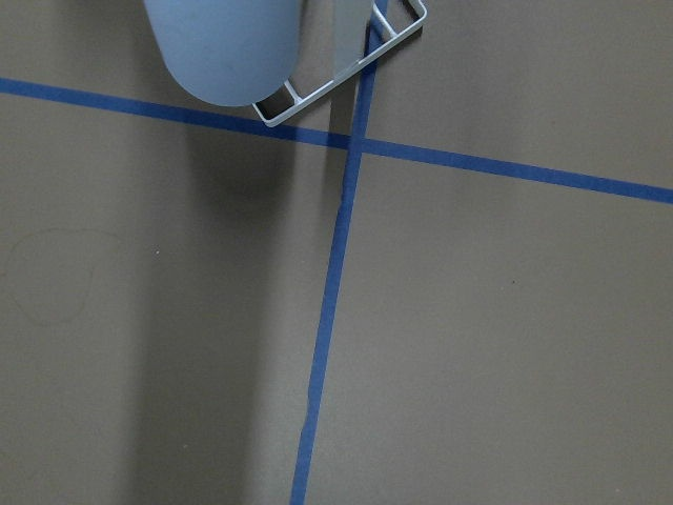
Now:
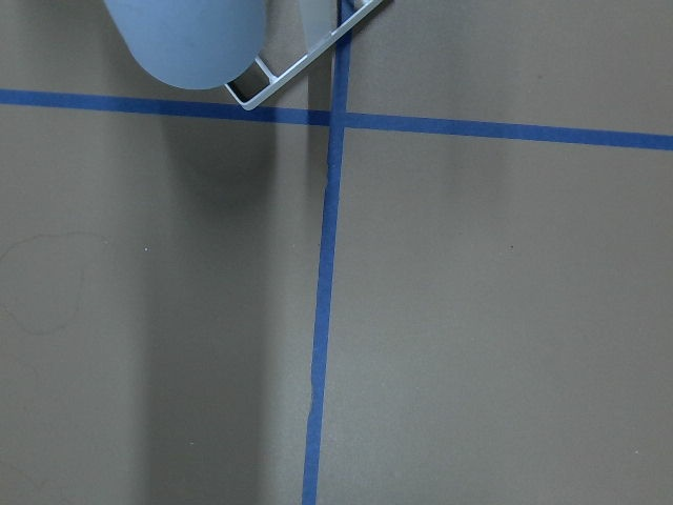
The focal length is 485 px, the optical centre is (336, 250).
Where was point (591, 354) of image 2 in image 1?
[578, 390]
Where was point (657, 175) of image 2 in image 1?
[655, 225]
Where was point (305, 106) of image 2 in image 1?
[326, 129]
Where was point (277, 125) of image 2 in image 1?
[297, 144]
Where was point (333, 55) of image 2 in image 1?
[357, 82]
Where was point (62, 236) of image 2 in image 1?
[76, 232]
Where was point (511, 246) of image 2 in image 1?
[511, 281]
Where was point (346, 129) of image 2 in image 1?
[363, 155]
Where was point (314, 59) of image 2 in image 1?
[339, 84]
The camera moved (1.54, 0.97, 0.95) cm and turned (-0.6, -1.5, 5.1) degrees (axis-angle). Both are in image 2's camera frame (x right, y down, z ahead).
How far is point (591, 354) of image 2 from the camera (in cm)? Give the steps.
Same point in image 1: (578, 390)
Lens distortion: small
Without the rotation = (578, 390) rotated by (0.6, 1.5, -5.1) degrees = (605, 364)
Shift in x = 605 − 591 = 14 px
Pixels from centre = 605 − 336 = 269 px
Depth = (focal length × move right − pixels from centre × move ahead) ÷ shift = (485 × 1.54 − 269 × 0.95) ÷ 14 = (746.9 − 255.55) ÷ 14 = 491.35 ÷ 14 = 35.1 cm
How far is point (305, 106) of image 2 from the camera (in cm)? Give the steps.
Same point in image 1: (326, 129)
Lens distortion: small
Without the rotation = (326, 129) rotated by (0.6, 1.5, -5.1) degrees = (328, 124)
Shift in x = 328 − 305 = 23 px
Pixels from centre = 328 − 336 = -8 px
Depth = (focal length × move right − pixels from centre × move ahead) ÷ shift = (485 × 1.54 − (-8) × 0.95) ÷ 23 = (746.9 − (-7.6)) ÷ 23 = 754.5 ÷ 23 = 32.8 cm
